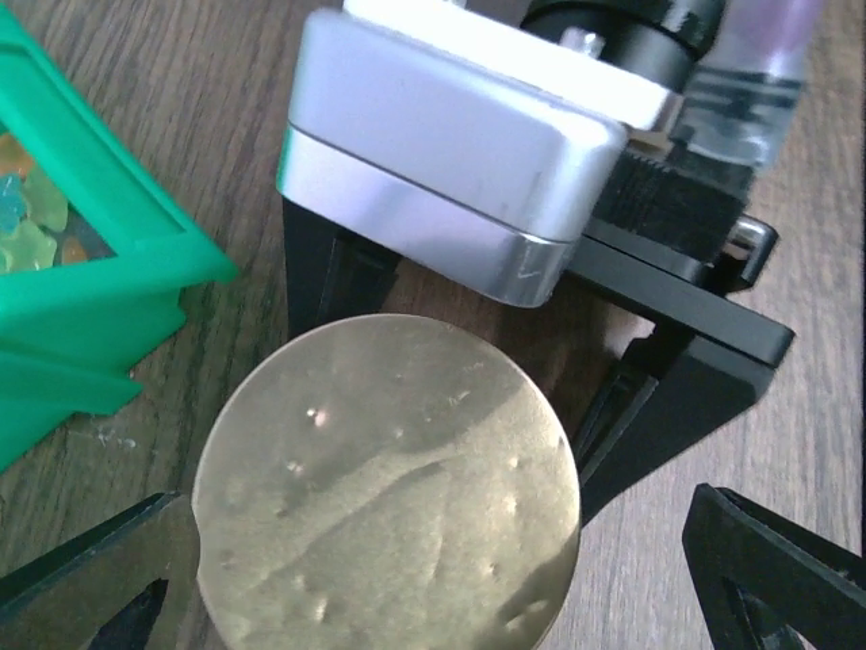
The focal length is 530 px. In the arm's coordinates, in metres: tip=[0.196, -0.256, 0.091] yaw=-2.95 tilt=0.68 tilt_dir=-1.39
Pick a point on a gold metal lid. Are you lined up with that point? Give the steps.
Gold metal lid: pixel (386, 501)
Spot straight below the gripper: (441, 515)
Gap right in the image ≈ -0.012 m
Gap up in the image ≈ 0.003 m
Image right, in the arm's axes = (cos(yaw), sin(yaw)) = (cos(-2.95), sin(-2.95)) = (-0.982, -0.190)
Image up, in the arm's axes = (-sin(yaw), cos(yaw)) = (0.190, -0.982)
Move = gap right · image right + gap up · image up = -0.012 · (-0.982, -0.190) + 0.003 · (0.190, -0.982) = (0.012, -0.001) m
Goal = tip + move = (0.196, -0.256) + (0.012, -0.001) = (0.208, -0.257) m
Length of the move = √(0.012² + (-0.001)²) = 0.012 m
Lined up (within 0.02 m)? 0.012 < 0.02, so yes
